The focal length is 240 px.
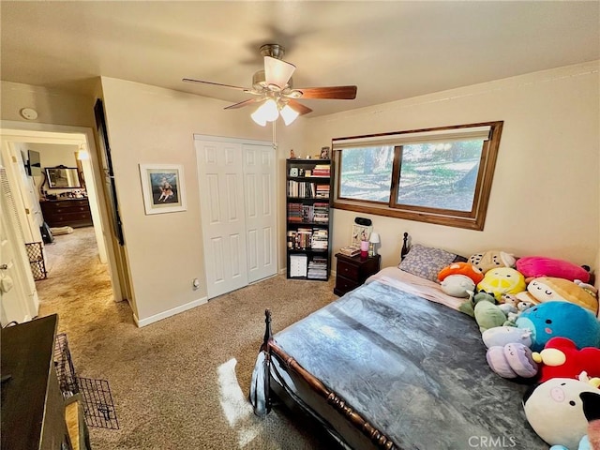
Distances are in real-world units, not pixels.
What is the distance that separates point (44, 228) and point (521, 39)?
8.22 meters

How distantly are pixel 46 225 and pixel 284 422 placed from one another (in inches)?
277

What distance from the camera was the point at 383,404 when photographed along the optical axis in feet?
3.80

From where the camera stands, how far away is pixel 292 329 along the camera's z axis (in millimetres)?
1696

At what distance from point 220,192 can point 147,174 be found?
808mm

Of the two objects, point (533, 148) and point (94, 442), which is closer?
point (94, 442)

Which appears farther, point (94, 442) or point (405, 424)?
point (94, 442)

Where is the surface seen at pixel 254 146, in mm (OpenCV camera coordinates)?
(-609, -1049, 3205)

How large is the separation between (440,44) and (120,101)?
102 inches

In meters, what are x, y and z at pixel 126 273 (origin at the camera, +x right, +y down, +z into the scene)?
(-2.01, 0.56, 2.76)

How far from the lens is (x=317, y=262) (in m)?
3.73

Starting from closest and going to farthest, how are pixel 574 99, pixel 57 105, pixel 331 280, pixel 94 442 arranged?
pixel 94 442 < pixel 574 99 < pixel 57 105 < pixel 331 280

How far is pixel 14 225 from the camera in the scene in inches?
99.1

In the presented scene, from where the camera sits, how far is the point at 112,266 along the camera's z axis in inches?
115

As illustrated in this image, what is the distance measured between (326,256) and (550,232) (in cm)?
240

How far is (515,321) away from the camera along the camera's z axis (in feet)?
5.29

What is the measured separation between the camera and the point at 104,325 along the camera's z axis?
2539mm

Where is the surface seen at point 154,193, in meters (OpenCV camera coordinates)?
(-1.49, -0.32, 2.45)

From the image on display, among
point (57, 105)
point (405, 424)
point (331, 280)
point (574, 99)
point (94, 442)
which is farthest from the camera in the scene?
point (331, 280)

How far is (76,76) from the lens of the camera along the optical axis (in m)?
2.02

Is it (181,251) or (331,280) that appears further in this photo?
(331,280)

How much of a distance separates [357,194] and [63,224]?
26.0ft

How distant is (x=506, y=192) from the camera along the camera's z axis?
2.20 meters
